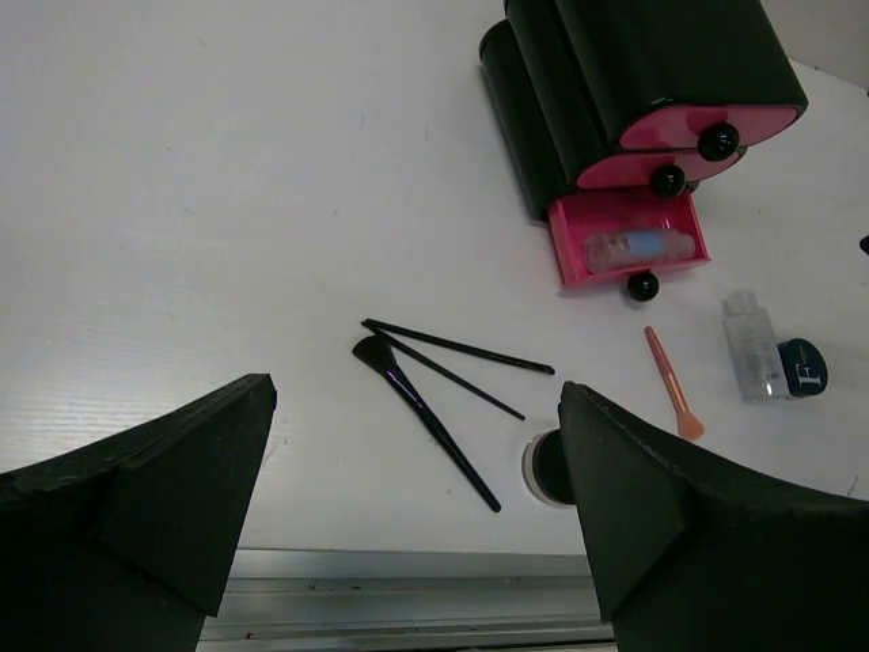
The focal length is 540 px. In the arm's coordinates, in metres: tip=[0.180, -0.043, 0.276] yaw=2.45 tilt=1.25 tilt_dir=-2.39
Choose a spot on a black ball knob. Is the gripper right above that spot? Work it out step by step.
Black ball knob: pixel (720, 141)
Spot straight below the gripper: (299, 470)
Error right in the picture ≈ 0.281 m
Error up in the picture ≈ 0.246 m
Picture right, in the arm's axes = (cos(yaw), sin(yaw)) = (cos(2.45), sin(2.45)) = (-0.770, 0.638)
Picture up, in the arm's axes = (-sin(yaw), cos(yaw)) = (-0.638, -0.770)
Move = error right · picture right + error up · picture up = 0.281 · (-0.770, 0.638) + 0.246 · (-0.638, -0.770) = (-0.373, -0.010) m
Target = tip + move = (0.180, -0.043) + (-0.373, -0.010) = (-0.193, -0.053) m
Length of the move = √((-0.373)² + (-0.010)²) = 0.373 m
Lined up (within 0.02 m)? 0.373 ≥ 0.02, so no
